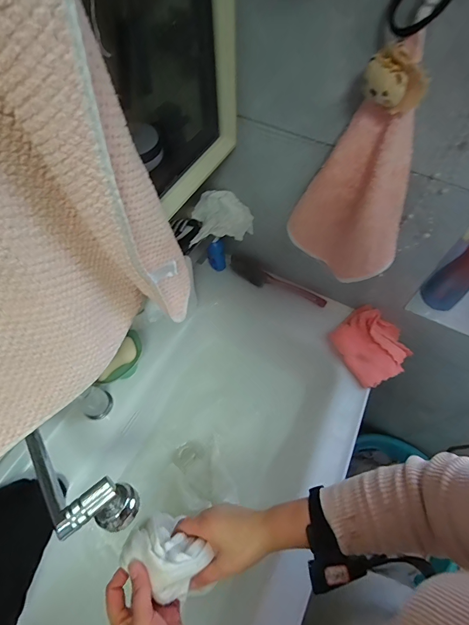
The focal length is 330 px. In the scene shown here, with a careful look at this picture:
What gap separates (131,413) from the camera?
2.371ft

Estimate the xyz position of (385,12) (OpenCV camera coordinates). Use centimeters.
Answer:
(14.4, -28.7, 28.8)

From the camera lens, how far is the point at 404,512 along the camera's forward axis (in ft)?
1.239

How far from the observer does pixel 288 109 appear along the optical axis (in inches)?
17.22

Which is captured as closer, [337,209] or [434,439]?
[337,209]

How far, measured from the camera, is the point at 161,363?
29.64 inches

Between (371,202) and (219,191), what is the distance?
29.1 centimetres

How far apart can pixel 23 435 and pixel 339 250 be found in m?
0.453

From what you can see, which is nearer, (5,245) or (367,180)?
(5,245)

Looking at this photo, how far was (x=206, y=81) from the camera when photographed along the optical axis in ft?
1.309

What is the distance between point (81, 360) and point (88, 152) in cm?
18.4

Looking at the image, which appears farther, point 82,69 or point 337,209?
point 337,209

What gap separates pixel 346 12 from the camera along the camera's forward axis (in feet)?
1.000

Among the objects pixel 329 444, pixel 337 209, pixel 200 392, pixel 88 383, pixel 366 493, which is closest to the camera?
pixel 88 383

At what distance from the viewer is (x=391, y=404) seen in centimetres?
106.8

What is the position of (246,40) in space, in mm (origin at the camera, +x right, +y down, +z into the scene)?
(16, -343, 394)

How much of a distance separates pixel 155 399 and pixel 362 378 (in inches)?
17.01

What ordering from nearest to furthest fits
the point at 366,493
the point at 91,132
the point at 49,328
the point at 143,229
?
the point at 91,132, the point at 49,328, the point at 143,229, the point at 366,493

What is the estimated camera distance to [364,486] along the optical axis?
41.0cm

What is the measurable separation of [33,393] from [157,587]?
290 mm

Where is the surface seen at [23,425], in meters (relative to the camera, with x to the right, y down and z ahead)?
(-0.179, 0.095, 0.308)

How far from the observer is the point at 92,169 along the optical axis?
20.0 cm

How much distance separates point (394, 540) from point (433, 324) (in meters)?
0.415
